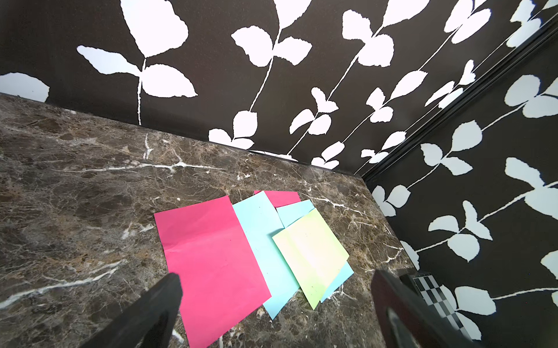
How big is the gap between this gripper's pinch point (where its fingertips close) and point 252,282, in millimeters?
305

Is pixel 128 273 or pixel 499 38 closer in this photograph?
pixel 128 273

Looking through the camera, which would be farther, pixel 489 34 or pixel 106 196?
pixel 489 34

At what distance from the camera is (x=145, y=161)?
39.4 centimetres

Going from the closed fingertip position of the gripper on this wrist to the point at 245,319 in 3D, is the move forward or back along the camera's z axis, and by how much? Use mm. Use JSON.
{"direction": "forward", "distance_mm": 223}

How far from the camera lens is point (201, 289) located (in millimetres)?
311

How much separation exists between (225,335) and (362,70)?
613 millimetres

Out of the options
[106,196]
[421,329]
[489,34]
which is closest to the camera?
[421,329]

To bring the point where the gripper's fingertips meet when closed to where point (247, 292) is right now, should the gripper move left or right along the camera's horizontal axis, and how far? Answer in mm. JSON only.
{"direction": "left", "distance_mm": 47}

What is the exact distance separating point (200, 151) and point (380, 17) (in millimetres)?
502

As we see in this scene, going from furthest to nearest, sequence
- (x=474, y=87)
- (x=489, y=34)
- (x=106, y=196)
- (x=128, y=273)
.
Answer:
1. (x=474, y=87)
2. (x=489, y=34)
3. (x=106, y=196)
4. (x=128, y=273)

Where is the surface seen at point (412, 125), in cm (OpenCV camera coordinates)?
(53.7, -15.7, 75.4)

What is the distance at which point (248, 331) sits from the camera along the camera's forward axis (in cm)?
31.0

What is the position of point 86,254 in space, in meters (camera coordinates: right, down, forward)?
(-0.257, 0.110, 0.267)

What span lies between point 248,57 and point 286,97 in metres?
0.136

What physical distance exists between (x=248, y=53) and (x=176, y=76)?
6.41 inches

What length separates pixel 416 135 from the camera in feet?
2.586

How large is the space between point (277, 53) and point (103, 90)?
373 mm

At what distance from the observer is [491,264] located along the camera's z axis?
58.9 cm

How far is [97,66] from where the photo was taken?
375mm

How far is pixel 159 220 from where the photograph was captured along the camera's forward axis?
34.0cm

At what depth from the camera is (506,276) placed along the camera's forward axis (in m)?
0.564

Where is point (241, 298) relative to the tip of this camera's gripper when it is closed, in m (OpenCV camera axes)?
(-0.056, 0.158, 0.238)

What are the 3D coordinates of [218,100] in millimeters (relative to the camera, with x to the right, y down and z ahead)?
(-137, -158, 482)

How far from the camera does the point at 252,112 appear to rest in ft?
1.742

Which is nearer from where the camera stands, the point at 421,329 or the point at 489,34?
the point at 421,329

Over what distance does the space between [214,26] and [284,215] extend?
0.417 metres
